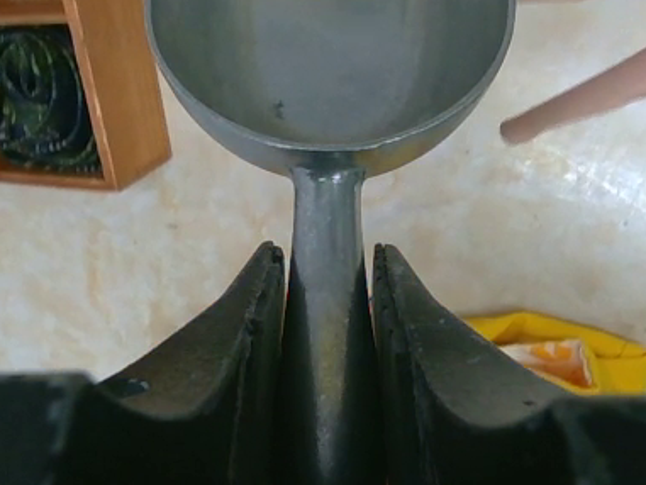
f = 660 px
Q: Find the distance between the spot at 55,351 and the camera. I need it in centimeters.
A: approx. 50.4 cm
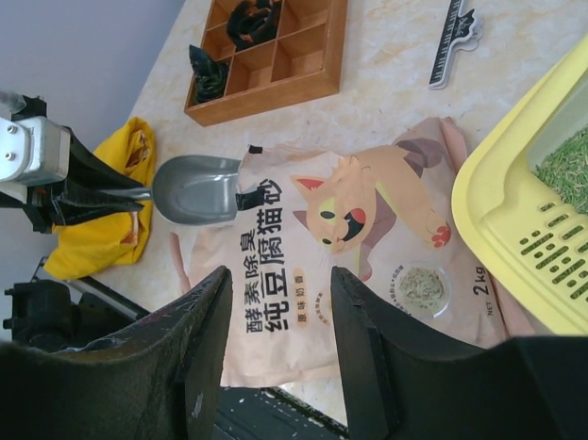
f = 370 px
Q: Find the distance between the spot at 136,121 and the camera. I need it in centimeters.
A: approx. 67.7 cm
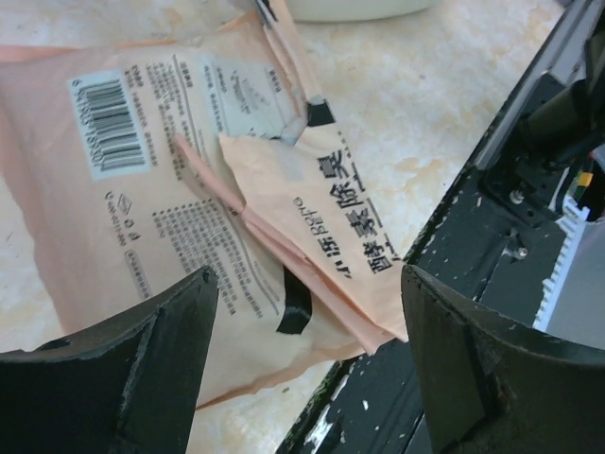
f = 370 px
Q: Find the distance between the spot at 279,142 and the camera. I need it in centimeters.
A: approx. 27.5 cm
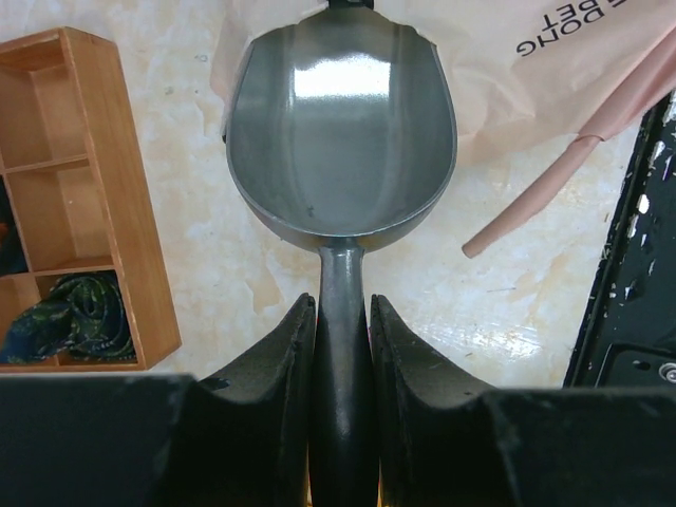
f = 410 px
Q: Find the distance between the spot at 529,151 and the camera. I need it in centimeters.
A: approx. 27.6 cm
